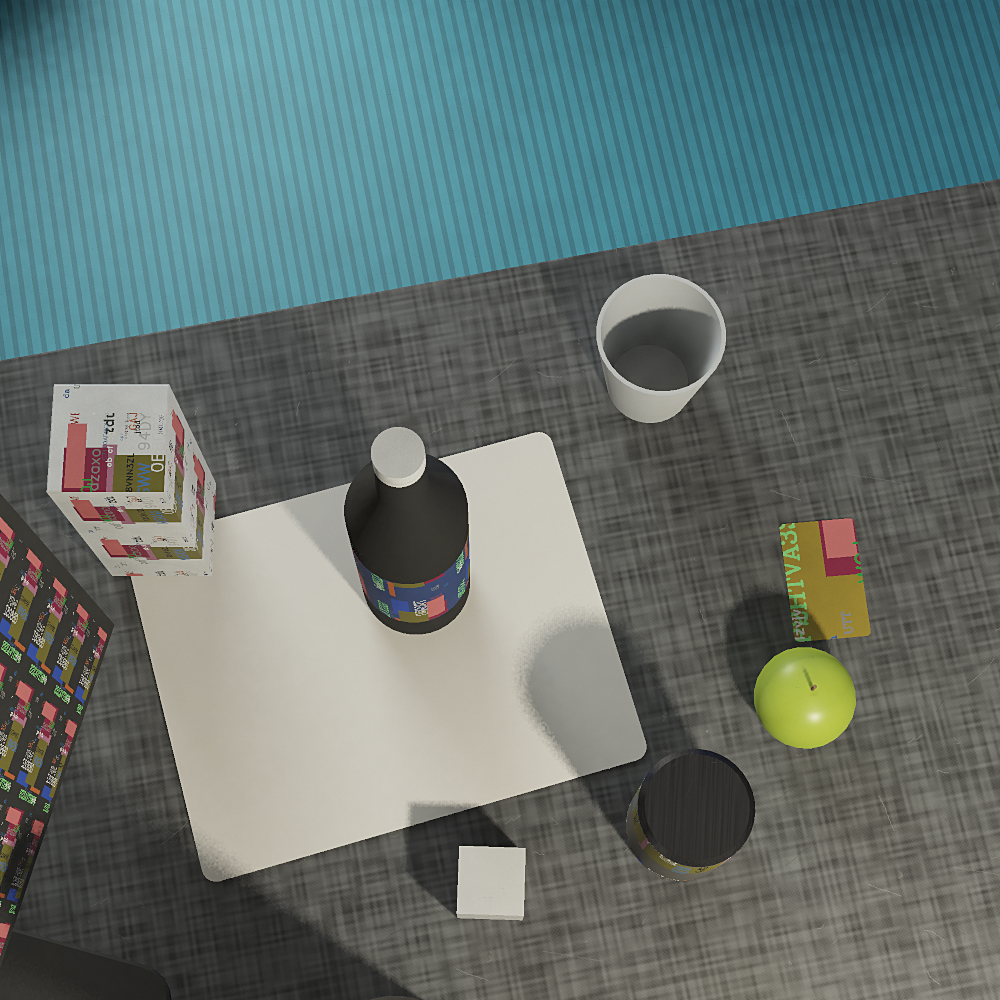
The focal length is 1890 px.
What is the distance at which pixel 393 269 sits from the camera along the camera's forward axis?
6.769 ft

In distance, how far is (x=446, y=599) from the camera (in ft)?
4.10

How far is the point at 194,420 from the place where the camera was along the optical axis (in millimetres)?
1365

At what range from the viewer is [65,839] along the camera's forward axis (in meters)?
1.28

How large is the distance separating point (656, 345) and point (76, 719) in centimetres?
50.6

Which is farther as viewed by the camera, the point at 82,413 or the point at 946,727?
the point at 946,727

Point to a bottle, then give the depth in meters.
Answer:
(409, 535), 1.117 meters

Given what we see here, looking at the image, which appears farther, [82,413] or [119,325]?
[119,325]

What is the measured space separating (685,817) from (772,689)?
0.13 m

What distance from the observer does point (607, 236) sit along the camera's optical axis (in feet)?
6.81

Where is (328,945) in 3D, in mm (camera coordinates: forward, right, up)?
(1263, -115, -298)

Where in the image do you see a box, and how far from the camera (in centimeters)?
[132,479], 113.1 centimeters

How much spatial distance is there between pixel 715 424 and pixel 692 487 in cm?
5.1

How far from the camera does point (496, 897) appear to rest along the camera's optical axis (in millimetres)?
1230

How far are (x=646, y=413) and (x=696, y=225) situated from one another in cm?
79.2

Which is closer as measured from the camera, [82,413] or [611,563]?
[82,413]

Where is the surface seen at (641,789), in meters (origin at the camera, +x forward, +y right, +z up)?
(1.187, 0.089, -0.182)

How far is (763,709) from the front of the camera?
1265 millimetres

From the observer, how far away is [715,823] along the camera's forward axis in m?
1.18
